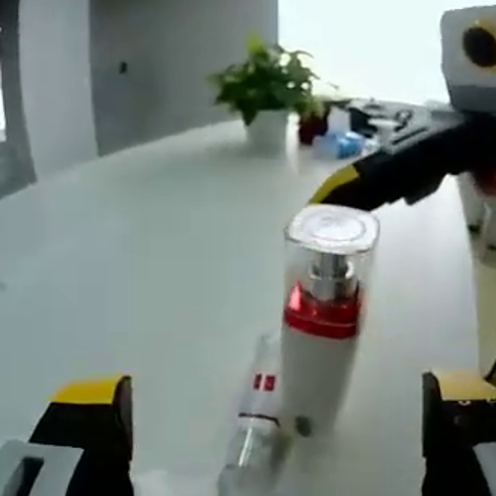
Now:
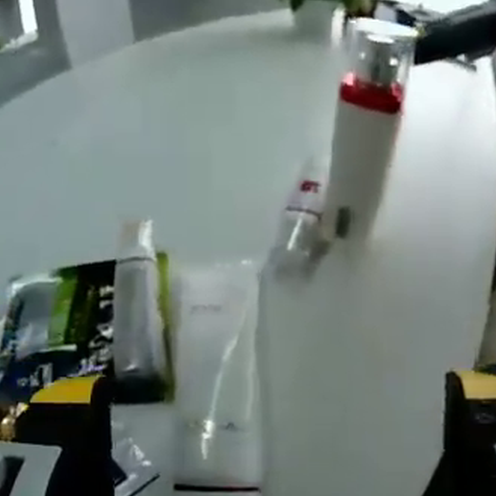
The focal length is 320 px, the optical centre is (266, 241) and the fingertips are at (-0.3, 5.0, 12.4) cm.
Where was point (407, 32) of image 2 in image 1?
[361, 238]
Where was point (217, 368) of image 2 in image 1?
out of view
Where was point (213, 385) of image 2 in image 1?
out of view
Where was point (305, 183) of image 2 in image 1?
[258, 377]
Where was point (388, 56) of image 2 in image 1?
[342, 268]
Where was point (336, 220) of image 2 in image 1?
[296, 424]
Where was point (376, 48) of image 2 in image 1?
[329, 260]
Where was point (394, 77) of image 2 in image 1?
[350, 288]
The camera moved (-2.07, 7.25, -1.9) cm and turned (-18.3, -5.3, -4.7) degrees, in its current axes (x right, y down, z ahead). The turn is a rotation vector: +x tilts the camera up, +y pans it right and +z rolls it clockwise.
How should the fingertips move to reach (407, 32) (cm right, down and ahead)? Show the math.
Same point in image 1: (361, 238)
Lens distortion: too large to triangulate
Estimated depth ≈ 13.7 cm
Right of the camera ≈ 7.9 cm
Down from the camera ≈ -11.6 cm
Offset = (right, down, depth) − fingertips = (7.9, -11.6, 13.7) − (-0.3, 5.0, 12.4) = (8.2, -16.6, 1.3) cm
Between the fingers? no
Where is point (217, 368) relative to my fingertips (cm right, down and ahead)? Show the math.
Same point in image 1: out of view, so can't triangulate
Estimated depth ≈ 16.0 cm
Right of the camera ≈ -2.6 cm
Down from the camera ≈ 6.8 cm
Offset = (right, down, depth) − fingertips = (-2.6, 6.8, 16.0) − (-0.3, 5.0, 12.4) = (-2.3, 1.8, 3.6) cm
Between the fingers? no
